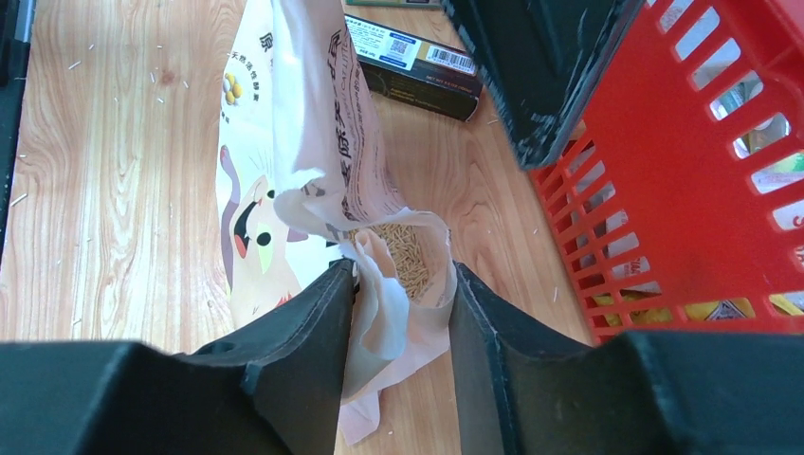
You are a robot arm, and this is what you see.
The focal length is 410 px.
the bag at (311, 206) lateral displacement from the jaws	left: 21 mm
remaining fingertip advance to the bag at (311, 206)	5 mm
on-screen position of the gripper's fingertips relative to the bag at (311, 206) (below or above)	below
